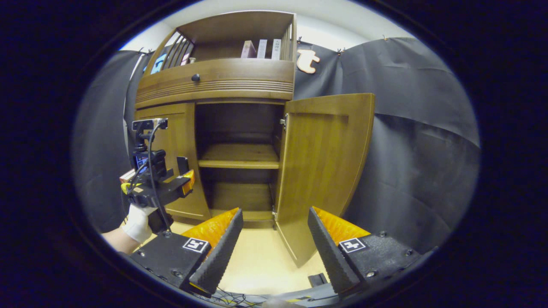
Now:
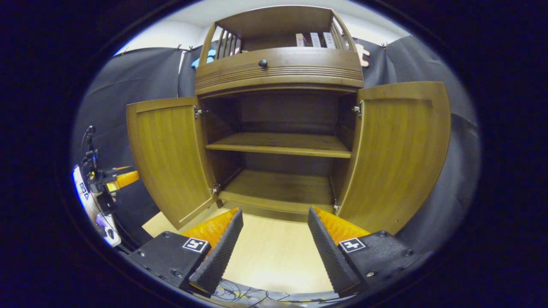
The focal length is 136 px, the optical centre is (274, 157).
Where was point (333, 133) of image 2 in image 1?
[269, 142]
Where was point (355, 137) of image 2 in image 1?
[282, 149]
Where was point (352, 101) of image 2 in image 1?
[281, 113]
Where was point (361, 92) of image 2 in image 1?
[287, 105]
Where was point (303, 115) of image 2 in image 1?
[238, 125]
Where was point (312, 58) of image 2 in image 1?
[245, 71]
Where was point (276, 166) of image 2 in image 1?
[216, 176]
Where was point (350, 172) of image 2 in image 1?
[279, 181]
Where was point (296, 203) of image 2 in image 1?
hidden
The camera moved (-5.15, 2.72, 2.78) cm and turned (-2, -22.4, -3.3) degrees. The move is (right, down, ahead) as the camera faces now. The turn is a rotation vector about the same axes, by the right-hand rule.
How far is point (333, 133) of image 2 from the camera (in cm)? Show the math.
In image 1: (269, 142)
Lens distortion: small
With the camera's turn undone = (269, 142) rotated by (2, 22.4, 3.3) degrees = (325, 137)
Disparity in x = 325 - 333 = -8 px, too small to triangulate
Depth by eye ≈ 65.5 cm
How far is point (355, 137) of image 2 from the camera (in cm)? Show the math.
In image 1: (282, 149)
Lens distortion: too large to triangulate
Depth by eye ≈ 33.0 cm
